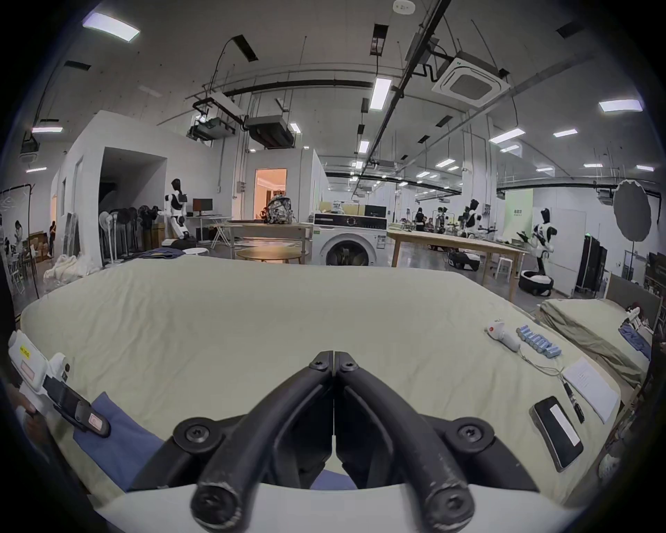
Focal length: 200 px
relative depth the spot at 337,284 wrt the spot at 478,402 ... 1.8 feet
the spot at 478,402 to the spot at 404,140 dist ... 33.6 feet
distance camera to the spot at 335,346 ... 1.3 feet
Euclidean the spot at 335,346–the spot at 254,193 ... 22.8 feet
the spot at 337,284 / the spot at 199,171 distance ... 20.6 feet
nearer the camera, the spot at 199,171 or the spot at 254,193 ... the spot at 199,171
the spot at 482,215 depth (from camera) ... 16.9 feet
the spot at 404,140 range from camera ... 25.4 feet
